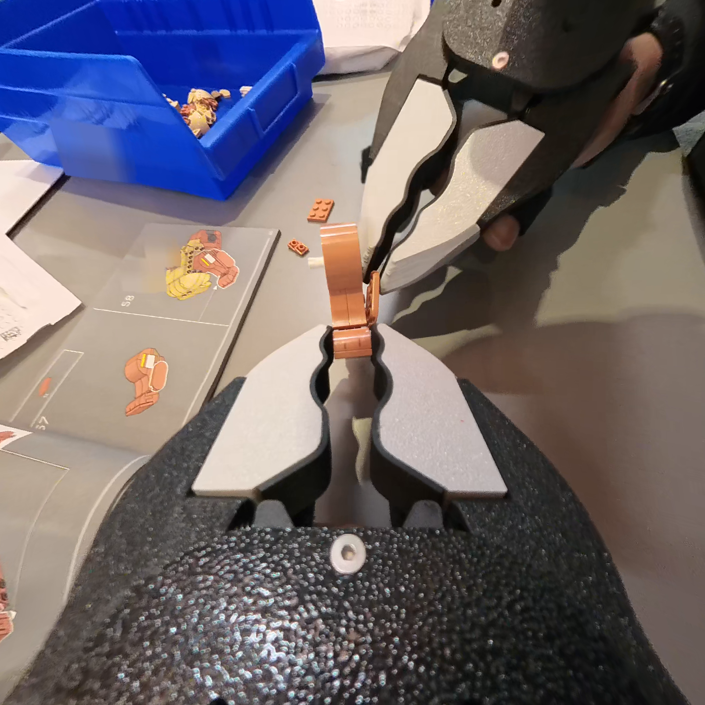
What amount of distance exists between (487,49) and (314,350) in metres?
0.14

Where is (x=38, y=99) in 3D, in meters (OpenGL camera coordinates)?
(-0.252, 0.203, -0.237)

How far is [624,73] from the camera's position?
0.364ft

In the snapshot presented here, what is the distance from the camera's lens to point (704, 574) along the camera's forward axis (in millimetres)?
120

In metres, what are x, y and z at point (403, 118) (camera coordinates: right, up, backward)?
(0.024, 0.110, -0.140)

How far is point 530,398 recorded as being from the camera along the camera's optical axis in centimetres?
16.0

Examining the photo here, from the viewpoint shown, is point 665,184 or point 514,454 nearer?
point 514,454

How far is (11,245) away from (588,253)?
0.47 metres

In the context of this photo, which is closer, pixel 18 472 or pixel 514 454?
pixel 514 454

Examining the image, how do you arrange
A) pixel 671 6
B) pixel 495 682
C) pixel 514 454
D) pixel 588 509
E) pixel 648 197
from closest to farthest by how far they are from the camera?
pixel 495 682, pixel 514 454, pixel 588 509, pixel 671 6, pixel 648 197

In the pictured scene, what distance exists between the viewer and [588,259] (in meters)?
0.20

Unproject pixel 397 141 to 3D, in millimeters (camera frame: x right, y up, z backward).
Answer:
(22, 101, -141)

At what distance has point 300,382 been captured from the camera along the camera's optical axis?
0.09 metres

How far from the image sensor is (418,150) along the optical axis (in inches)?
5.43

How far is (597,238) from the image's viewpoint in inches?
7.95

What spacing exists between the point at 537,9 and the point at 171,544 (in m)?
0.21

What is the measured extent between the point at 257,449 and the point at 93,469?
0.403 feet

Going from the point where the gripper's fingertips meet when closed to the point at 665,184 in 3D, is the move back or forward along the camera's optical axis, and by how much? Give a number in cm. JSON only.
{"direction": "forward", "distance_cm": 7.3}

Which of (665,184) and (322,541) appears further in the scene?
(665,184)

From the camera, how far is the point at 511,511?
2.32 inches

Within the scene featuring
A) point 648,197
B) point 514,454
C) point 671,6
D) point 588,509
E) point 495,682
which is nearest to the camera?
point 495,682

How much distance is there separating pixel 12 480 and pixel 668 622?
0.28 m

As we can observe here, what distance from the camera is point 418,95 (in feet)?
0.45

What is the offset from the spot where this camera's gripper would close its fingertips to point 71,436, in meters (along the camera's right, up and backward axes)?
(-0.167, -0.061, -0.034)

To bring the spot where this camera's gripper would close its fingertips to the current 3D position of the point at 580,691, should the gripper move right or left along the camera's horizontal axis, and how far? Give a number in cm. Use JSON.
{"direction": "right", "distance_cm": 2.9}

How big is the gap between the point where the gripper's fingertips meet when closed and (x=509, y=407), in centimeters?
9.6
